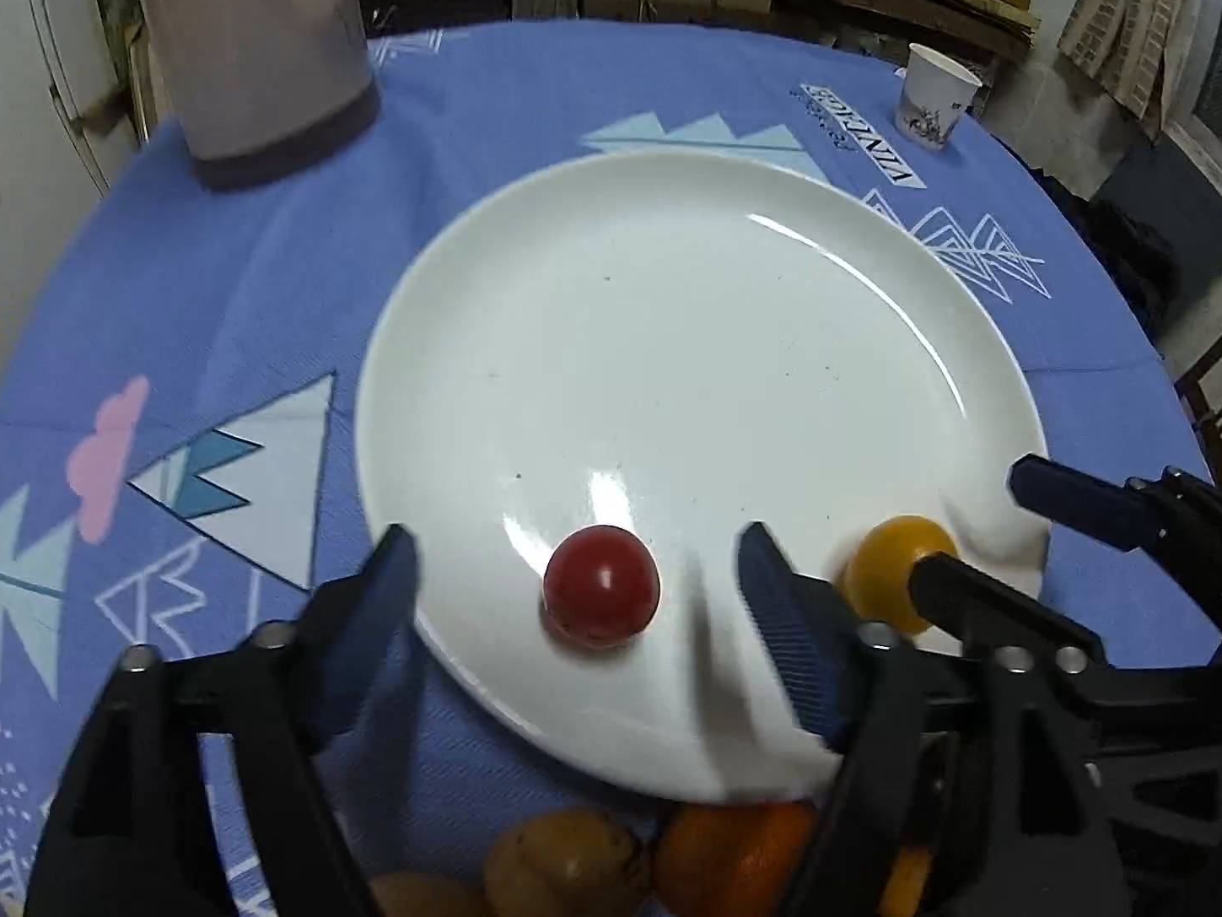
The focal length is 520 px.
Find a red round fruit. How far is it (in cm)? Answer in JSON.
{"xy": [600, 585], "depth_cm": 12.1}
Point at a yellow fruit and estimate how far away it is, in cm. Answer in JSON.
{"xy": [897, 572], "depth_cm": 11.9}
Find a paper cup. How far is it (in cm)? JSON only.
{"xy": [935, 95], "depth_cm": 30.7}
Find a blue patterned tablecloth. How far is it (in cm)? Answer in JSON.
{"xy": [239, 293], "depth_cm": 22.5}
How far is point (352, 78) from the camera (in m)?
0.287
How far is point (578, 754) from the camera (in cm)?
9.9
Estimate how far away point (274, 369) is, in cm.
19.9
